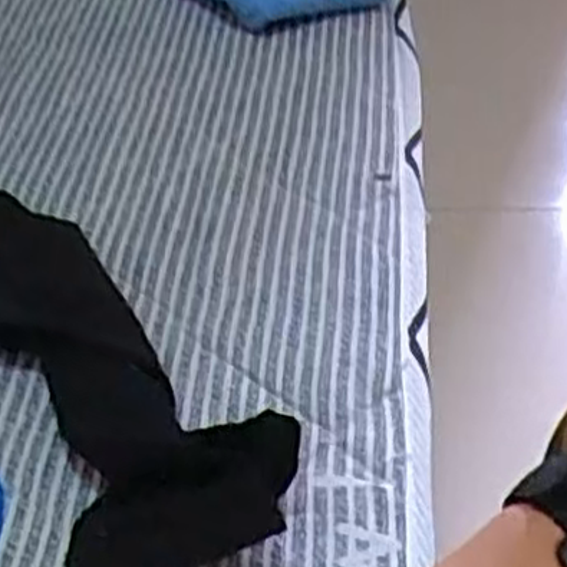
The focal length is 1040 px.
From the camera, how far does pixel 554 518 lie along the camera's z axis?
31.8 cm

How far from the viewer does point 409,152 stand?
62.2 centimetres

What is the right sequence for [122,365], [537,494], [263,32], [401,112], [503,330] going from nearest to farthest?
[537,494] → [122,365] → [401,112] → [263,32] → [503,330]

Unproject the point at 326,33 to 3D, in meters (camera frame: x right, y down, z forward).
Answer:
(0.030, -0.172, 0.725)

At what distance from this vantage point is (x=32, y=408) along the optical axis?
472 mm

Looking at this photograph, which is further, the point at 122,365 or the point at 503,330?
the point at 503,330

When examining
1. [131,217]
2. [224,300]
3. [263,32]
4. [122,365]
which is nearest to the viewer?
[122,365]

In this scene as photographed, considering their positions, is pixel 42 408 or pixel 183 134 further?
pixel 183 134

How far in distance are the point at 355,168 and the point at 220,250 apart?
0.10m

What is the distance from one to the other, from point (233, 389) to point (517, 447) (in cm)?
128.6

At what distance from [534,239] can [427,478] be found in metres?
1.03

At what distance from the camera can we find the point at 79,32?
2.418 feet

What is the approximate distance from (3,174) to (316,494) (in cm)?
30.4

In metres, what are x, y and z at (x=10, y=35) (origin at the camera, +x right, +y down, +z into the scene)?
(-0.188, -0.171, 0.742)

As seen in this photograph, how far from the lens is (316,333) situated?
1.617ft

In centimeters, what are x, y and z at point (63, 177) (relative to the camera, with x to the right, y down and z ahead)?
(-12.6, -6.1, 60.9)

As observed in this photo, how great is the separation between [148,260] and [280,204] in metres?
0.08

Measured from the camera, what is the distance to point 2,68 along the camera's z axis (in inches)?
27.93

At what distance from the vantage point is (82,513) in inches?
16.76

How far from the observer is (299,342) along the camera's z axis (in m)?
0.49

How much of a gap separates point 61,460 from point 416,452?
0.15 metres

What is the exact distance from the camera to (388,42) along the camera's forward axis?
0.72m

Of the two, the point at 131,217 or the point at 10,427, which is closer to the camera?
the point at 10,427
